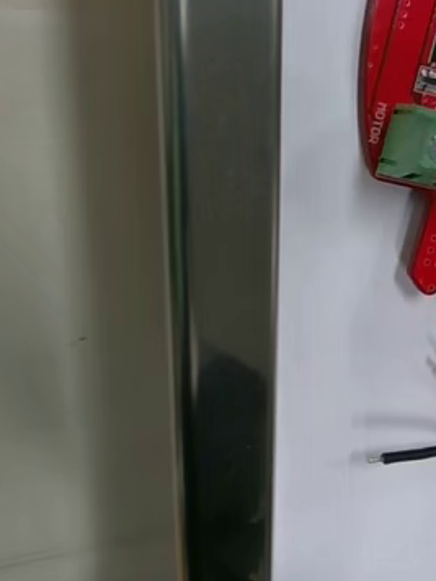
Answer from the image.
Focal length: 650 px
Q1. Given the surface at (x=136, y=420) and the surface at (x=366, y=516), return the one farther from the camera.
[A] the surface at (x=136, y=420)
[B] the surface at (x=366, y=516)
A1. [B]

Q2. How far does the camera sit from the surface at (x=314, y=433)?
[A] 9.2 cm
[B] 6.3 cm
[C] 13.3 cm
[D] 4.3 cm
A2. [C]

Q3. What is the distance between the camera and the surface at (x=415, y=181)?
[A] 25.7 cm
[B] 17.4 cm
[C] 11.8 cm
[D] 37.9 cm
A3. [C]

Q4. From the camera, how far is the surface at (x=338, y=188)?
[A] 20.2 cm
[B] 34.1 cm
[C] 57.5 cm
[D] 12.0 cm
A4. [D]

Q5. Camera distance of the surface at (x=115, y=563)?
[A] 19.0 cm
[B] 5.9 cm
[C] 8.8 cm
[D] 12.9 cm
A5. [D]

